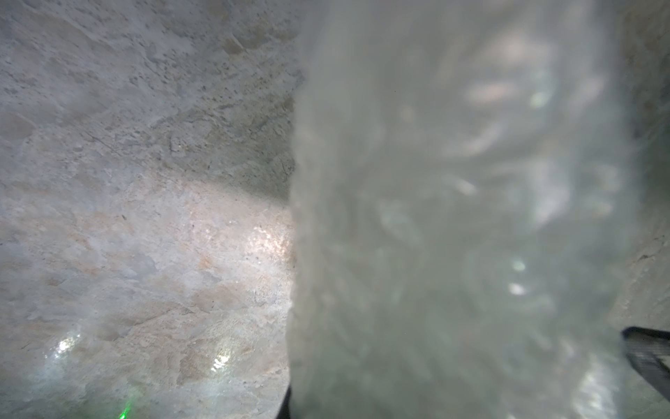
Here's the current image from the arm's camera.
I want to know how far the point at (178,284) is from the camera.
15.0 centimeters
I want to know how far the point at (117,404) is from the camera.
17.5 centimeters
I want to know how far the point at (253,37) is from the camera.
11.3 centimeters
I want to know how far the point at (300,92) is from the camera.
12.1 centimeters
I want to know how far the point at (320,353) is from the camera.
8.6 centimeters
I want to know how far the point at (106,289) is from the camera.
14.4 centimeters
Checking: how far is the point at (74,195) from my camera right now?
12.4 centimeters
